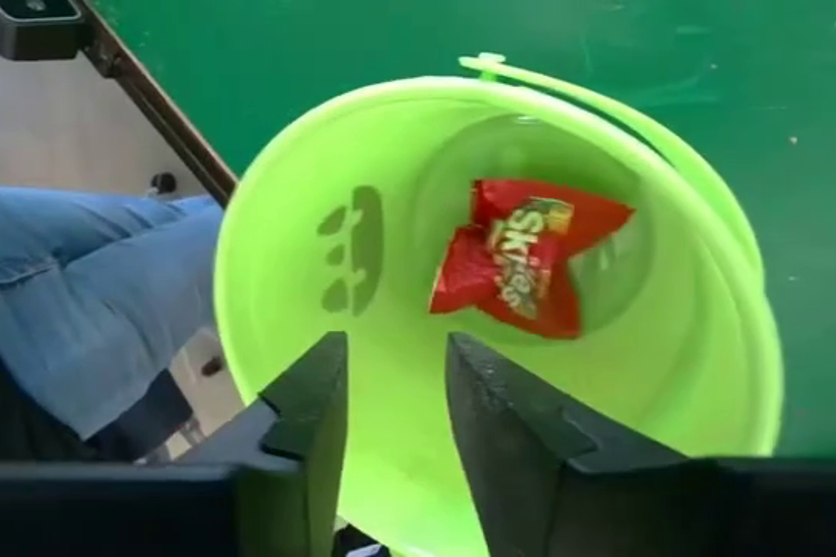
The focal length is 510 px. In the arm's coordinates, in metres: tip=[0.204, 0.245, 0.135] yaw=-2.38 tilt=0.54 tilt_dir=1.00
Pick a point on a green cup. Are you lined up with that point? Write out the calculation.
Green cup: at (319, 232)
Spot straight below the gripper: (525, 215)
Gap right in the image ≈ -0.064 m
Gap up in the image ≈ -0.006 m
Image right, in the arm's axes = (cos(yaw), sin(yaw)) = (cos(-2.38), sin(-2.38)) = (-0.724, -0.690)
Image up, in the arm's axes = (-sin(yaw), cos(yaw)) = (0.690, -0.724)
Move = gap right × image right + gap up × image up = -0.064 × (-0.724, -0.690) + (-0.006) × (0.690, -0.724) = (0.042, 0.049) m
Target = tip + move = (0.204, 0.245) + (0.042, 0.049) = (0.246, 0.294) m
Length of the move = √(0.042² + 0.049²) = 0.065 m
Lined up (within 0.02 m)? 0.065 ≥ 0.02, so no
